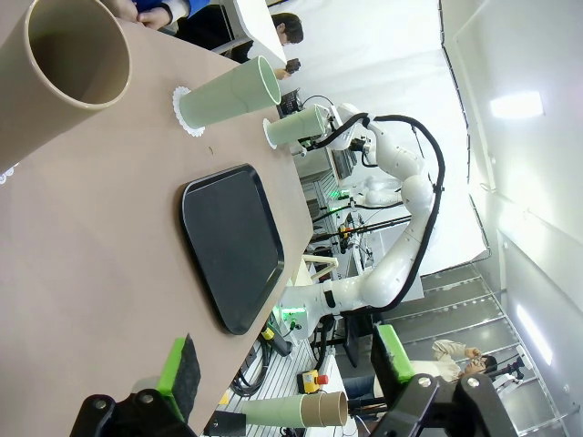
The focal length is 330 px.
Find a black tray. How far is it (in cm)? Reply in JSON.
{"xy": [233, 241], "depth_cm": 59.6}
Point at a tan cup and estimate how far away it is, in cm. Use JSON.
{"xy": [66, 64], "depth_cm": 18.2}
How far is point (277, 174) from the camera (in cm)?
93.8
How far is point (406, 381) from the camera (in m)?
0.085
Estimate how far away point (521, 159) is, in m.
2.649
